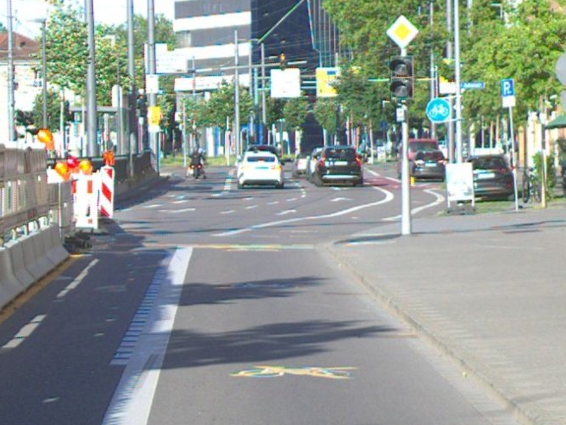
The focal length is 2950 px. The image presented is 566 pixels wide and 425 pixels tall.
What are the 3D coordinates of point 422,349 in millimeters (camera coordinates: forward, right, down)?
(23395, 1107, 1074)

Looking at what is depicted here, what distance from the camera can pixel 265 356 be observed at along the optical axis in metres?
22.1

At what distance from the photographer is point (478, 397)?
60.2 feet

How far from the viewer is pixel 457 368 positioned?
831 inches

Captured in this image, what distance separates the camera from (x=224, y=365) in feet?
69.2

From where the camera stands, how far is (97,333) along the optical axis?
2455 centimetres

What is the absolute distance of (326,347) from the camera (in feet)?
76.3

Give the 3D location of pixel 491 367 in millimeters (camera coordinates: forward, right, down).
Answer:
(20377, 1435, 1064)

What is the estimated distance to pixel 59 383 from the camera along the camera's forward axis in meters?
19.5

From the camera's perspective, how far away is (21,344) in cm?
2327

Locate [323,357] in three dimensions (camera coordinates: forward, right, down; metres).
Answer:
(22.17, 0.31, 1.08)

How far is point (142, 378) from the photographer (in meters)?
19.8
